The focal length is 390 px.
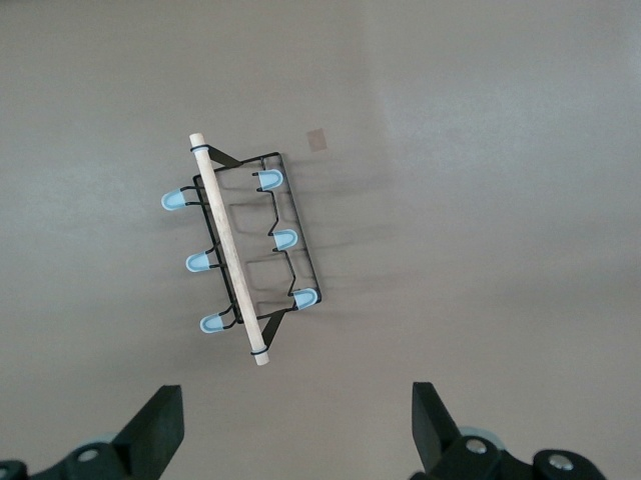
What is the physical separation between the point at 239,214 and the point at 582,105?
1.681 ft

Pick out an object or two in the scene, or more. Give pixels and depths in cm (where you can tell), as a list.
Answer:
- black wire cup holder (263, 251)
- wooden rod handle (230, 251): 39.6 cm

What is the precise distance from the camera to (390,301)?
57.9 centimetres

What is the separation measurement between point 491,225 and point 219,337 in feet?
1.435

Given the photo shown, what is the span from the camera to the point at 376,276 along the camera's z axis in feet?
1.888

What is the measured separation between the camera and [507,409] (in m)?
0.596

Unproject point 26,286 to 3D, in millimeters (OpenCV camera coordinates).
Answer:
(-451, 64, 583)

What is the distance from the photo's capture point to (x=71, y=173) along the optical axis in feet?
1.848

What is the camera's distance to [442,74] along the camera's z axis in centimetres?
54.2

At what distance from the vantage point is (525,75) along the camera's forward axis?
0.541 metres

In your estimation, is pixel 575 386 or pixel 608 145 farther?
pixel 575 386

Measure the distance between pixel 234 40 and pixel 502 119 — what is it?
393 mm

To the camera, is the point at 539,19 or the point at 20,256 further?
the point at 20,256

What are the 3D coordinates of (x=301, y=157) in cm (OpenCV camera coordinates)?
(-3.1, -12.5, 55.7)

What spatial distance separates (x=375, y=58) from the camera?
0.541m

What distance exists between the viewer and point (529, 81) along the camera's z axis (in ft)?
1.777

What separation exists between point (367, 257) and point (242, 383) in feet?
0.894
